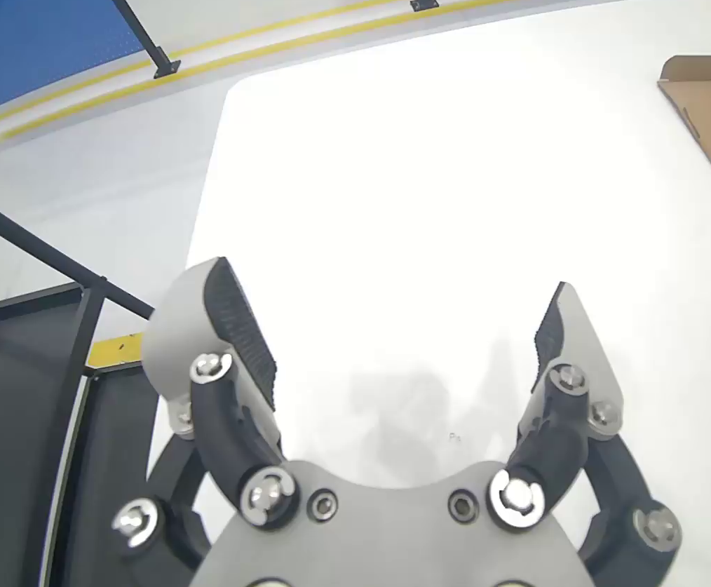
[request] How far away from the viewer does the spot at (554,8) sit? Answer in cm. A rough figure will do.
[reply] 141 cm
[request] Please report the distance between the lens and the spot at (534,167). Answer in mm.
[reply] 240 mm
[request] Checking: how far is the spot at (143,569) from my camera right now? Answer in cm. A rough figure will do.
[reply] 7 cm
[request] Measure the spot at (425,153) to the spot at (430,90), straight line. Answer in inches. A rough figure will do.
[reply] 4 in
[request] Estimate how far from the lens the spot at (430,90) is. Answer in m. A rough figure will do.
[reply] 0.31 m
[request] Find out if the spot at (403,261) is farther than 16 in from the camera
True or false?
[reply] false
